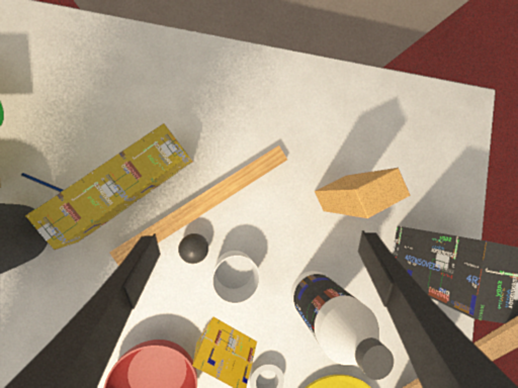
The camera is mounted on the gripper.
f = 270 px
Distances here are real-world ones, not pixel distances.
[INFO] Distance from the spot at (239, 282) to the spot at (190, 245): 9.4 centimeters
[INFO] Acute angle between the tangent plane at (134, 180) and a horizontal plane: 0 degrees
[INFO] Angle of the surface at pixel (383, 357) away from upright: 90 degrees
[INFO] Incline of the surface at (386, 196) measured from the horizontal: 0 degrees
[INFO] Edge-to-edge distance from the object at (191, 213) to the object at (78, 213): 3.4 centimeters
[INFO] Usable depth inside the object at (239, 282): 4.3 centimeters
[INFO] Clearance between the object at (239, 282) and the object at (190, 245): 1.6 centimeters
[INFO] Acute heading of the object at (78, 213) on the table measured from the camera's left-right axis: 37 degrees
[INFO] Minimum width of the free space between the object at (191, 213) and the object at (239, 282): 6.2 centimeters
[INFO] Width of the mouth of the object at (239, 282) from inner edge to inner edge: 5.8 centimeters
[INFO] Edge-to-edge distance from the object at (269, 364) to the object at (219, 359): 1.0 centimeters
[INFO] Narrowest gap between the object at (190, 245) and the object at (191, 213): 1.2 centimeters
